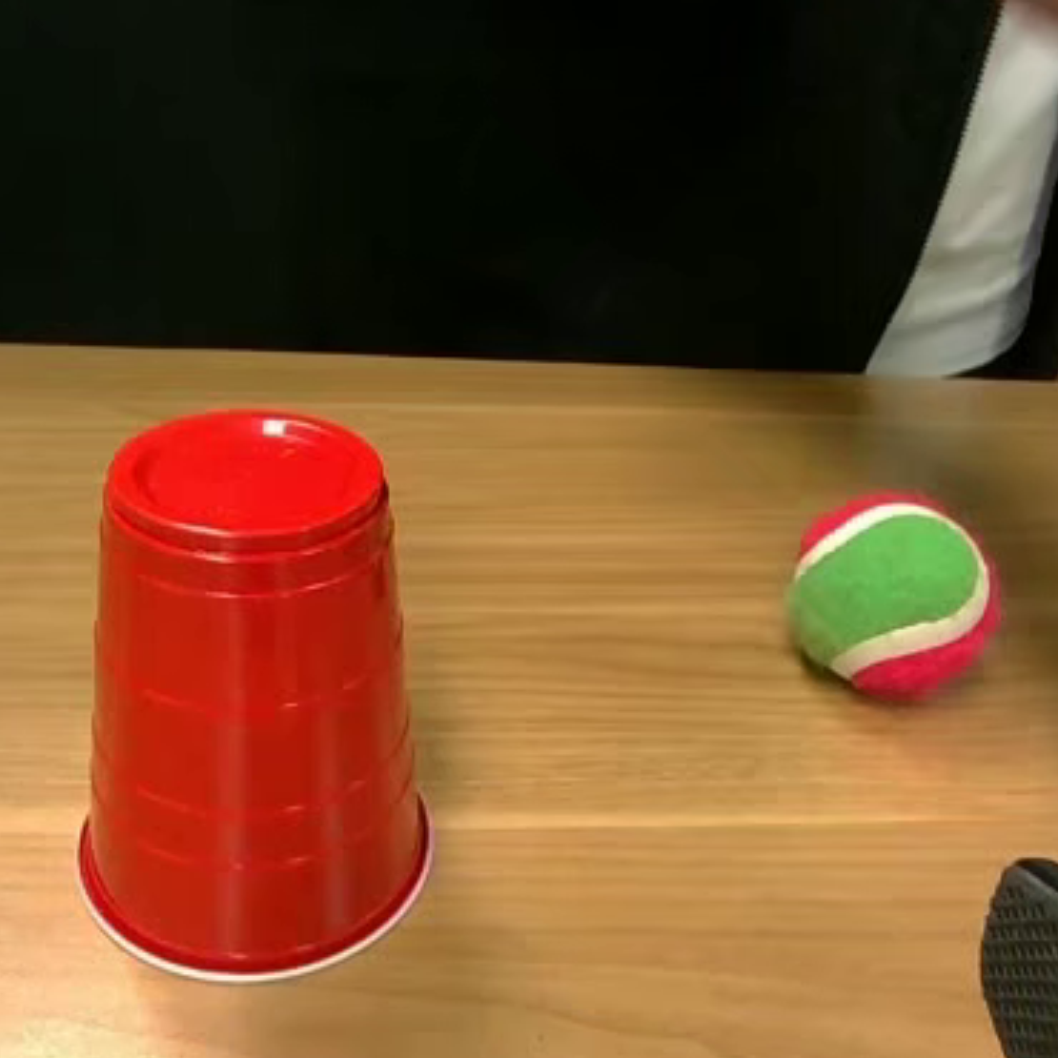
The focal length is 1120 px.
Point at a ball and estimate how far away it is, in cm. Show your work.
Position in the image: (893, 596)
Opposite edges: (787, 597), (996, 597)
Size in the image = 996 - 787 = 209 px
Actual size: about 6.4 cm
Distance = focal length * actual size / size in the image = 1120 * 6.4 / 209 = 34.3 cm
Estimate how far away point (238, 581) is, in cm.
22.7
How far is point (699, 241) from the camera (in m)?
0.645
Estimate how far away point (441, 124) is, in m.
0.628
